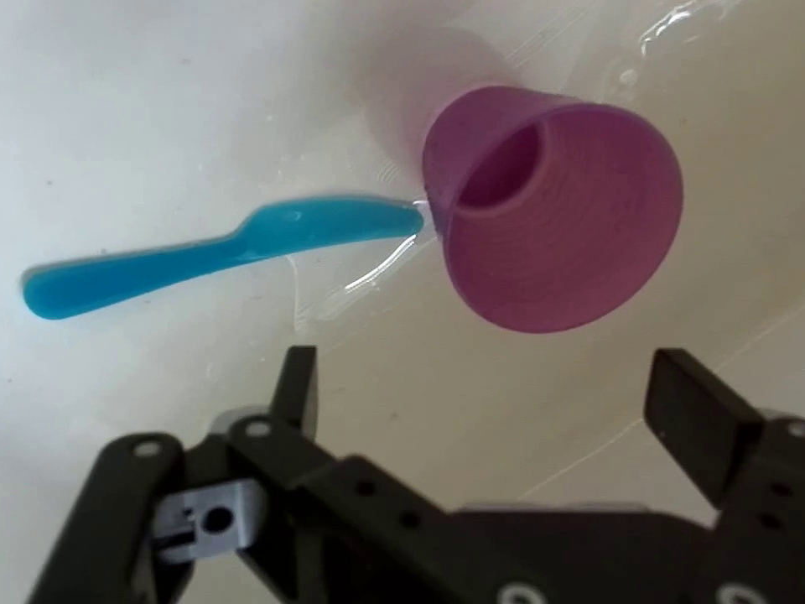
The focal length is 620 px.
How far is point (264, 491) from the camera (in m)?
0.11
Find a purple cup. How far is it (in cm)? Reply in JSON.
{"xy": [550, 169], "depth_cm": 25.9}
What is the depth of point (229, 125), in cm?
24.2
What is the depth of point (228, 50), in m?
0.23
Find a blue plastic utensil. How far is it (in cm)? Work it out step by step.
Location: (289, 227)
Opposite edges: (23, 295), (403, 205)
Size in the image = √((403 - 23)² + (295 - 205)²) = 391 px
Physical size ≈ 16.7 cm
Distance = focal length × physical size / size in the image = 620 × 16.7 / 391 = 26.5 cm
